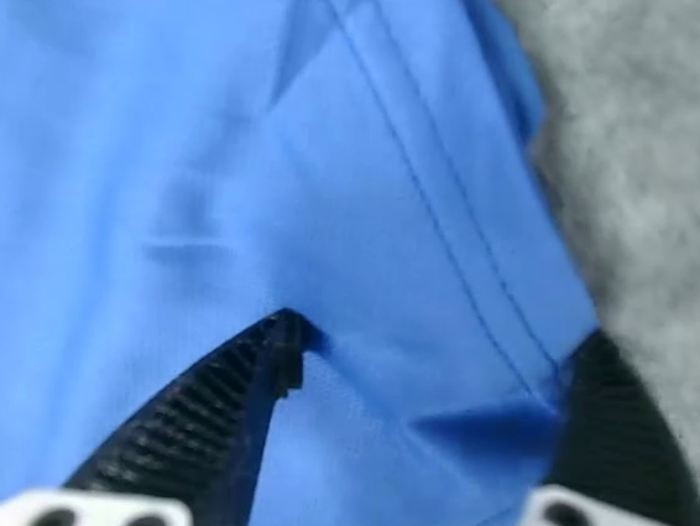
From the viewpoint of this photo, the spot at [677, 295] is 11.2 cm away.
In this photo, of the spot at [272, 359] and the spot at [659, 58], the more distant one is the spot at [272, 359].
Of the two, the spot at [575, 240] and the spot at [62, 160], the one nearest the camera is the spot at [575, 240].
